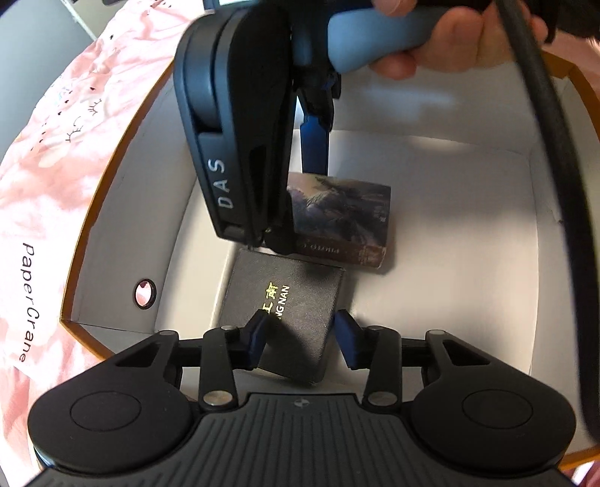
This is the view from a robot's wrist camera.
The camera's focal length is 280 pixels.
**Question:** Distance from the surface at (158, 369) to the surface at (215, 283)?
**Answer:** About 0.135 m.

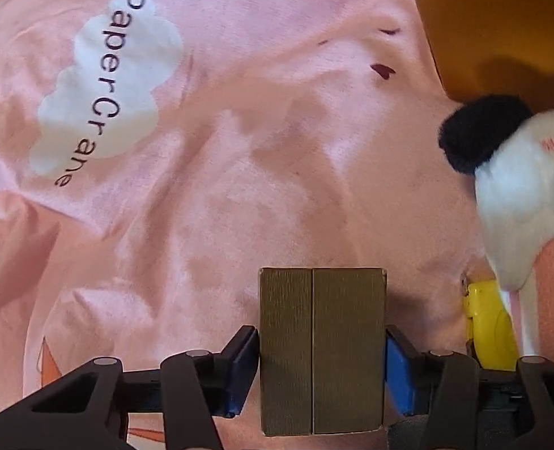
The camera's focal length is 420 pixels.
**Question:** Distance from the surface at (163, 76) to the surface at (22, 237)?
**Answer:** About 0.172 m.

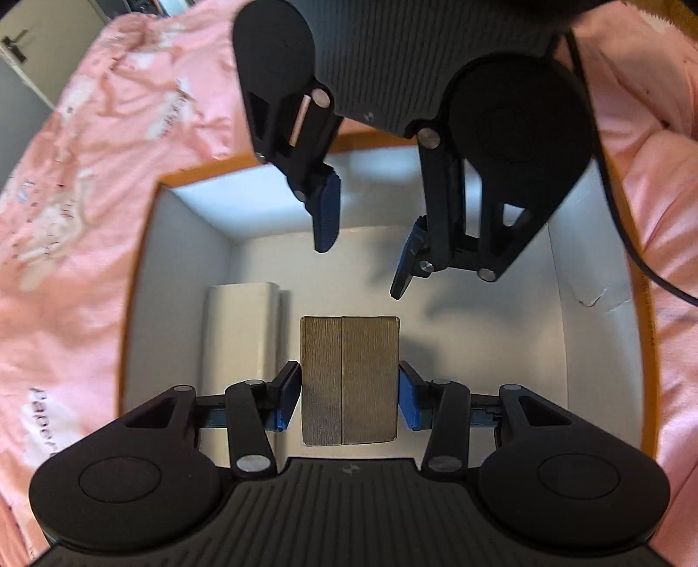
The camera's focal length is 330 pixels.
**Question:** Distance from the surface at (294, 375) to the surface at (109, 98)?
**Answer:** About 0.790 m.

